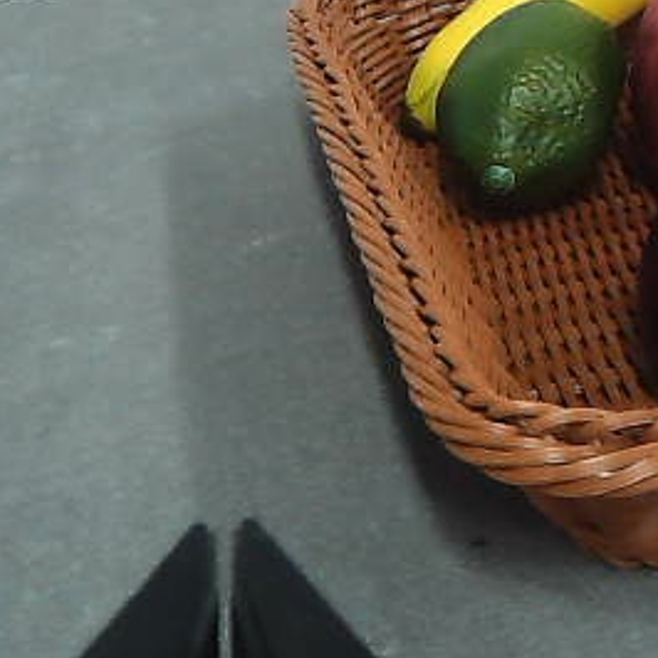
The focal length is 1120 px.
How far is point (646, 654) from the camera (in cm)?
23.8
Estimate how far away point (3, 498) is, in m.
0.32
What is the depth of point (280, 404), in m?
0.33
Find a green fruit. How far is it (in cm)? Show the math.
Location: (530, 97)
Endpoints: (452, 65), (607, 142)
Size in the image = √((607 - 452)² + (142 - 65)²) = 173 px
Actual size ≈ 5.4 cm
Distance from the camera = focal length × actual size / size in the image = 1120 × 5.4 / 173 = 35.0 cm
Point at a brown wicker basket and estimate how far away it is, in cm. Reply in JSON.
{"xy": [508, 310], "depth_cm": 33.0}
